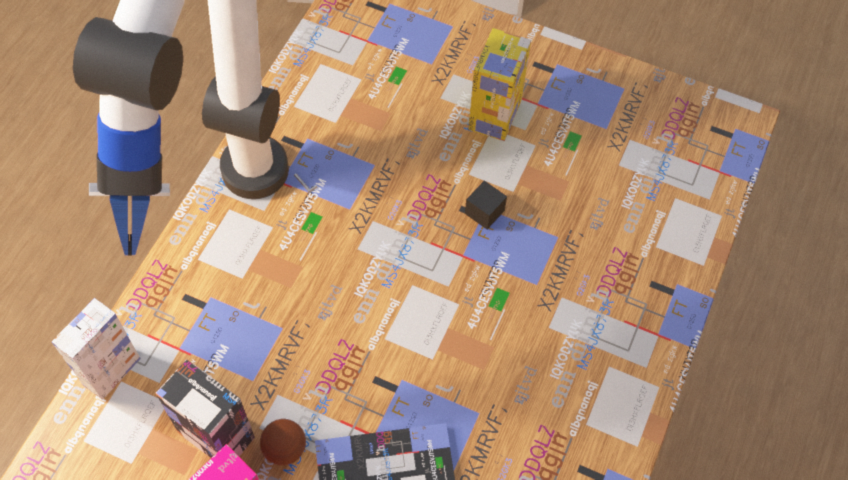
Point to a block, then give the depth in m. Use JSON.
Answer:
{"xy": [485, 204], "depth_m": 1.733}

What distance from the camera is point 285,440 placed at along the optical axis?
1.519m

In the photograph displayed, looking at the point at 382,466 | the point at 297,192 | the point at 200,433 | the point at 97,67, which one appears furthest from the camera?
the point at 297,192

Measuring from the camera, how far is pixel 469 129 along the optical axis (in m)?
1.857

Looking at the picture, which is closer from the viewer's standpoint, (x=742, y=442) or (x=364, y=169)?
(x=364, y=169)

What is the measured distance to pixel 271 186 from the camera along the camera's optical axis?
5.790 ft

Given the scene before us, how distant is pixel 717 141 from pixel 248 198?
2.661 feet

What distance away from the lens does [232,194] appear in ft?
5.868

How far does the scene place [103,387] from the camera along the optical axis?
159.1 centimetres

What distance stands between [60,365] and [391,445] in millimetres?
1207

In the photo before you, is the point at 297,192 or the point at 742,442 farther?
the point at 742,442

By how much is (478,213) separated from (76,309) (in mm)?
1240

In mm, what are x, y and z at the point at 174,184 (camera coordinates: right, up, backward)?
(-635, 141, -2724)

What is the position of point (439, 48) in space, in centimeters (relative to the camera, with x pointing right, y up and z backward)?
(2.8, 34.8, -194.5)

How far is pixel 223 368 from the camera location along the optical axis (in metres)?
1.639

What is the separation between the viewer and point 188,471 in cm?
156.1

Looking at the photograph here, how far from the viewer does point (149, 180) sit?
4.288 feet

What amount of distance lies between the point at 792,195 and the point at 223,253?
1.625 meters
